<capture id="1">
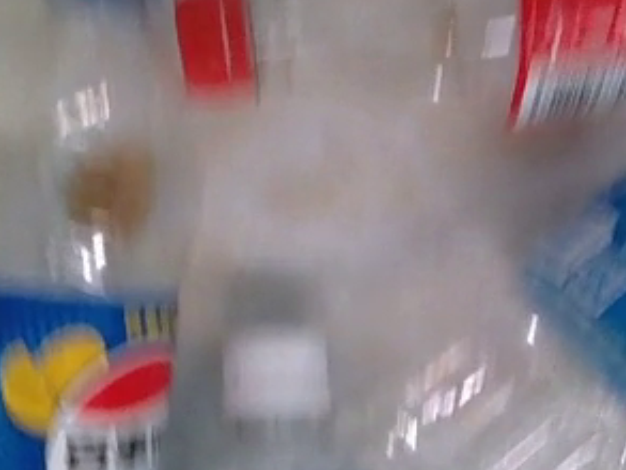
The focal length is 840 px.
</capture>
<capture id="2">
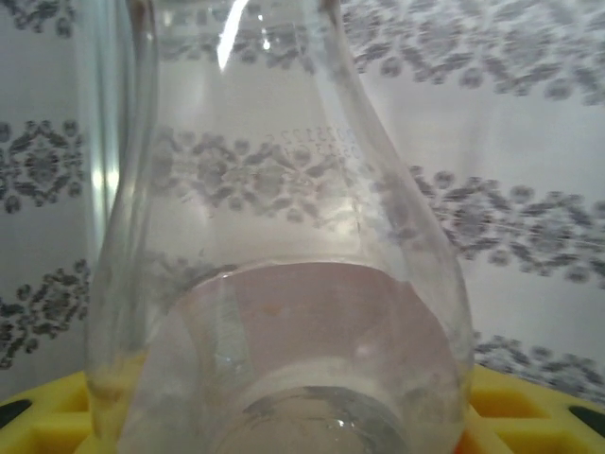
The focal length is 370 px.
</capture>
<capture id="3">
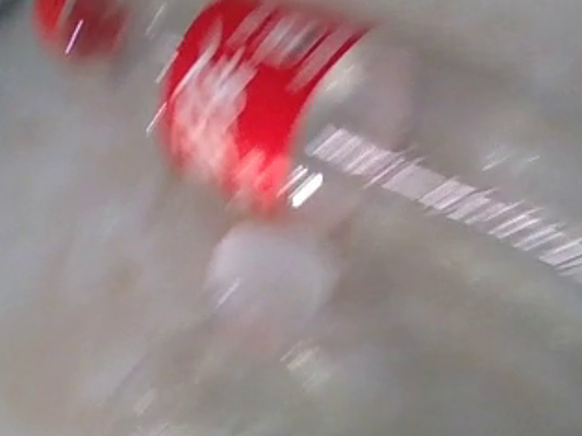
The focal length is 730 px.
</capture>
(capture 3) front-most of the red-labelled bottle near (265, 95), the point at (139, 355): the red-labelled bottle near (265, 95)
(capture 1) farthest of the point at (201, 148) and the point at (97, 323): the point at (201, 148)
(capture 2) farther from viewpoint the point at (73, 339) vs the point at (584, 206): the point at (73, 339)
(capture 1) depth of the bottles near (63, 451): 0.195m
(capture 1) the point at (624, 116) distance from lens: 0.260m
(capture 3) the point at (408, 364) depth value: 0.208m
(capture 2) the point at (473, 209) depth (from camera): 0.304m
